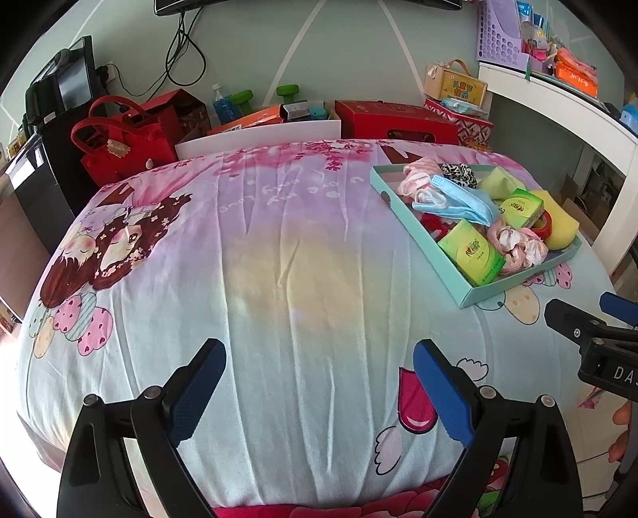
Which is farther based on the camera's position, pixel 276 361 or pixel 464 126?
pixel 464 126

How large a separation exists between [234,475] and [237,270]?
18.3 centimetres

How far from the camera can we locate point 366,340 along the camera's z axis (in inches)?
7.16

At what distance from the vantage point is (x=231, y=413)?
14.4cm

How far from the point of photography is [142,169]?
1.561 ft

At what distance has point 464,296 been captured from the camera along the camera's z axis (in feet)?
0.61

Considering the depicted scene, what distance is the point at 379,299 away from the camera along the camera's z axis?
0.680ft

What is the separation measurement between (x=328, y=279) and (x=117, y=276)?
0.26m

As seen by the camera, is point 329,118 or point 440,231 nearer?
point 440,231

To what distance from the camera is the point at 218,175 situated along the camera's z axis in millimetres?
381

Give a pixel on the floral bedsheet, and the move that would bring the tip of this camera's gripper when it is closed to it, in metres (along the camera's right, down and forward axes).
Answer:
(279, 279), offset (-0.035, -0.030, 0.094)

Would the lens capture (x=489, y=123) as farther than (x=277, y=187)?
Yes

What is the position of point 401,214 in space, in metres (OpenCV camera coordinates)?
(0.097, -0.069, 0.267)

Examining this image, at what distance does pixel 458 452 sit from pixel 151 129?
2.346 ft

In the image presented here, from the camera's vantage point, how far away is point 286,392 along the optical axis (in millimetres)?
156

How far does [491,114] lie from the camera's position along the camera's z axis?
0.70 meters

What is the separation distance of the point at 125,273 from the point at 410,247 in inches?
13.34

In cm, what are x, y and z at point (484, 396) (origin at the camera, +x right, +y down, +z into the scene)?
(5.7, 4.2, 6.2)
